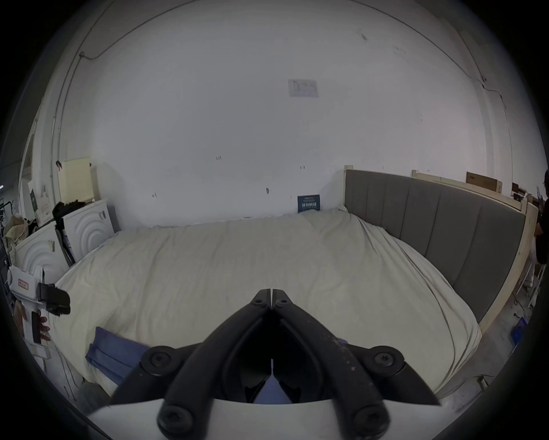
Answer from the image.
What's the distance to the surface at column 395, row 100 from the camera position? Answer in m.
Roughly 0.942 meters.
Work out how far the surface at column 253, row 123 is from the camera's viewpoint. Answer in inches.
Looks like 40.6 inches.
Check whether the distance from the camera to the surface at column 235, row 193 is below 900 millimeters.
No.
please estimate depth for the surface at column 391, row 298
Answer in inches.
It's roughly 13.6 inches from the lens.
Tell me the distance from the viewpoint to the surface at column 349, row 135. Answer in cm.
Looks like 107.7 centimeters.
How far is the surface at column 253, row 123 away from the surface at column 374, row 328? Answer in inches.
Straight line: 50.3 inches.
